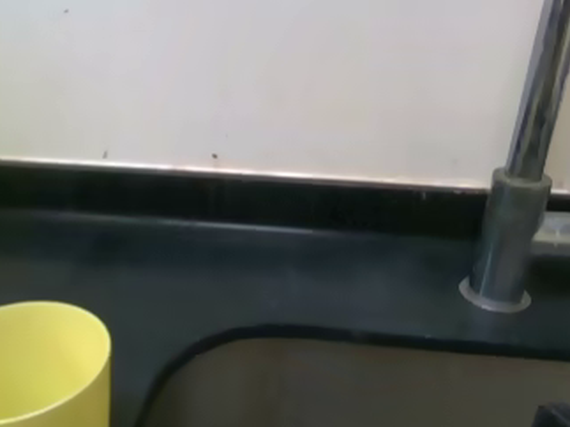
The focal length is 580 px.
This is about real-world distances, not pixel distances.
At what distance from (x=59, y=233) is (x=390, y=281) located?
11.02 inches

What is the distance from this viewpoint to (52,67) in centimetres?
49.7

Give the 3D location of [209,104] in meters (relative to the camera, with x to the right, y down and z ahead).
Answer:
(-0.066, -0.094, 0.501)

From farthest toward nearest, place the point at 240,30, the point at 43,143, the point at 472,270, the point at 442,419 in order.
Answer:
the point at 43,143 → the point at 240,30 → the point at 472,270 → the point at 442,419

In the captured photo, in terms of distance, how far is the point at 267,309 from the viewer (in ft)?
1.295

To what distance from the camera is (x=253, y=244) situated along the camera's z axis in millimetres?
478

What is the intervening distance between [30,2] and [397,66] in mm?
310

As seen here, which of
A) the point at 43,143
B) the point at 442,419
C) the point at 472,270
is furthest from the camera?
the point at 43,143

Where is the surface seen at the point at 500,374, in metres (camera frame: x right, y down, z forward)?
(0.132, 0.100, 0.360)

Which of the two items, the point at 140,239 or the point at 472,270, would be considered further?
the point at 140,239

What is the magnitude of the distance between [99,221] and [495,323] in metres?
0.335

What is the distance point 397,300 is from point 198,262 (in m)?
0.155

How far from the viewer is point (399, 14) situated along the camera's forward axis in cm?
46.3

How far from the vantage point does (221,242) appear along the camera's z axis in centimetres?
48.0

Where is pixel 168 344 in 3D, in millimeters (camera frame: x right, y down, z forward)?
(-73, 82, 356)

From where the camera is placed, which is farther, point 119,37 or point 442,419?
point 119,37

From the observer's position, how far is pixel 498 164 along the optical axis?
1.647ft

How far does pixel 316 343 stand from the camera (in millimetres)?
368

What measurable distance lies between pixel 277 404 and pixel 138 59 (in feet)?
1.032

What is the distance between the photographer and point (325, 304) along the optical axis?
1.327ft

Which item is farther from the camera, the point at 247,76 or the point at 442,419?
the point at 247,76

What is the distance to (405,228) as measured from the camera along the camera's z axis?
0.505 m

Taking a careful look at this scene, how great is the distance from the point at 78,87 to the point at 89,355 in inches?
12.67
